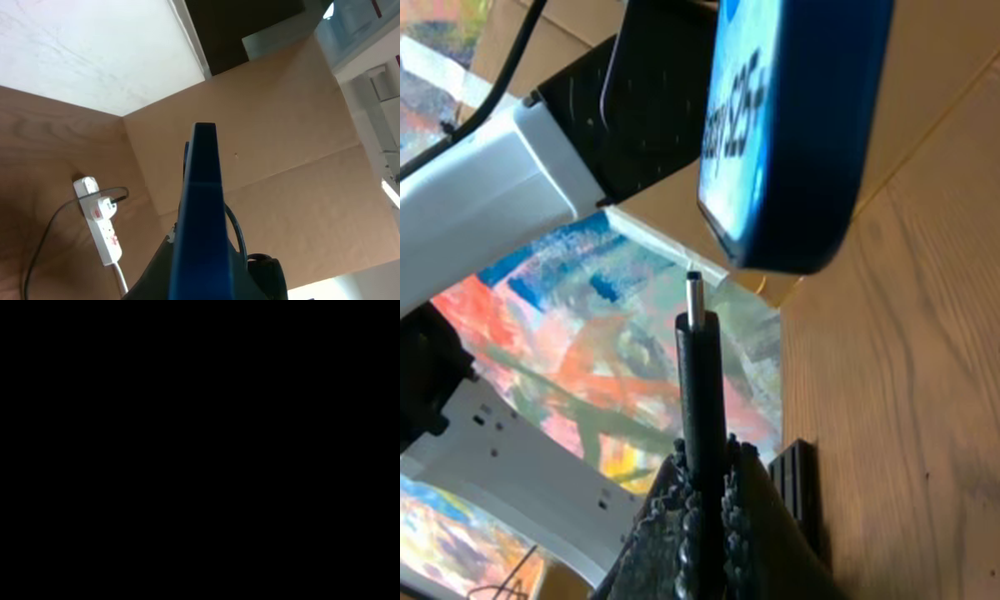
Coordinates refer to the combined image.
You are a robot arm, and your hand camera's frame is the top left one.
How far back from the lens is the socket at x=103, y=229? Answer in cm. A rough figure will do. 61 centimetres
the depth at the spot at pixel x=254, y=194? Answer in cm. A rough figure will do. 95 centimetres
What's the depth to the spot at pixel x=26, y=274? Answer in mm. 417 millimetres
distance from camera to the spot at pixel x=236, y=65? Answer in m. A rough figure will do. 0.97 metres
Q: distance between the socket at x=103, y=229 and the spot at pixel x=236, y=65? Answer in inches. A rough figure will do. 27 inches
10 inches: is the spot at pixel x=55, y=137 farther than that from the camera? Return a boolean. True
